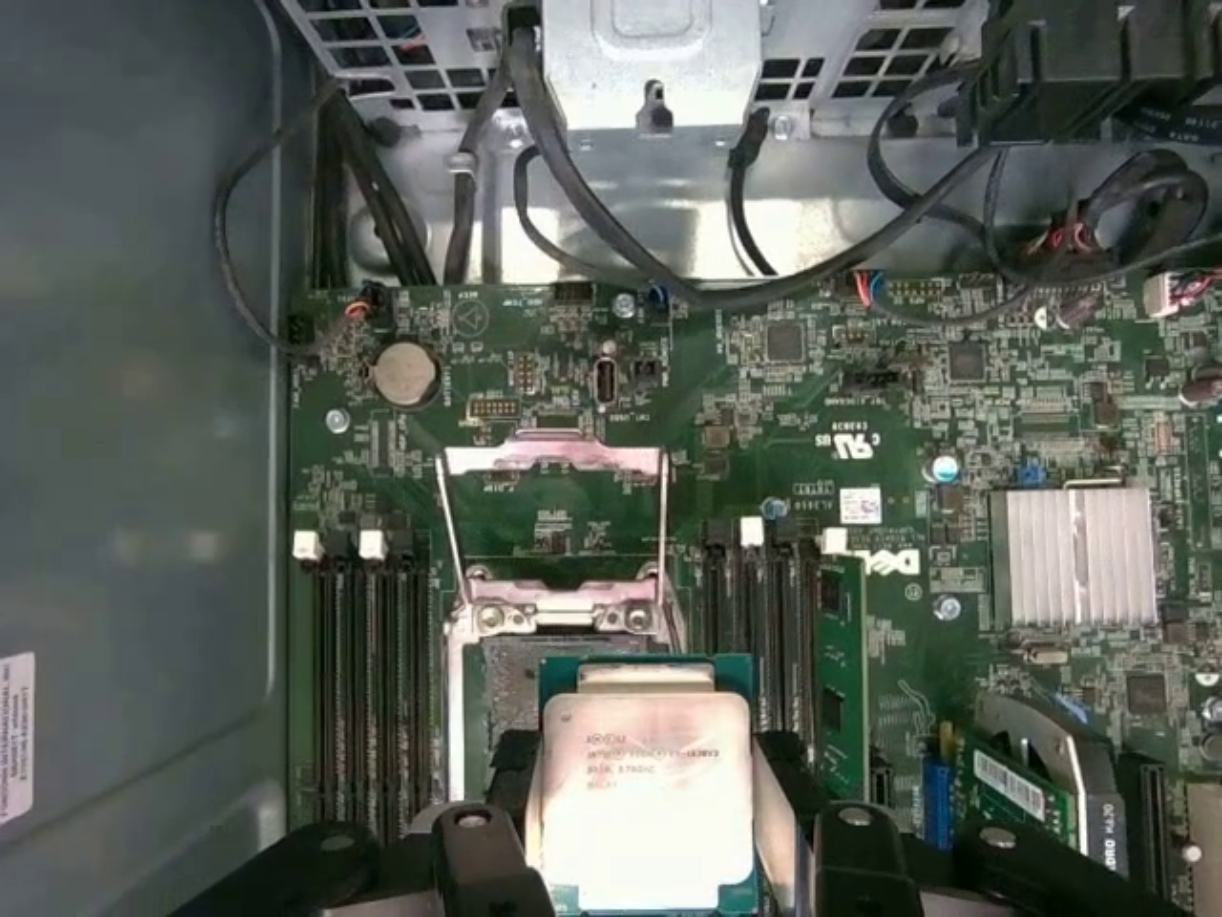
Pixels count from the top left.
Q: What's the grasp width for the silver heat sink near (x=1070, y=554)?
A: ~45 mm
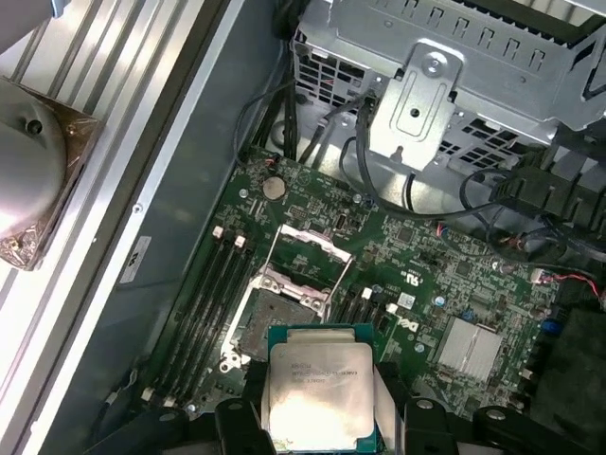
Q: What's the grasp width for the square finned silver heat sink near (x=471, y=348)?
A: ~46 mm
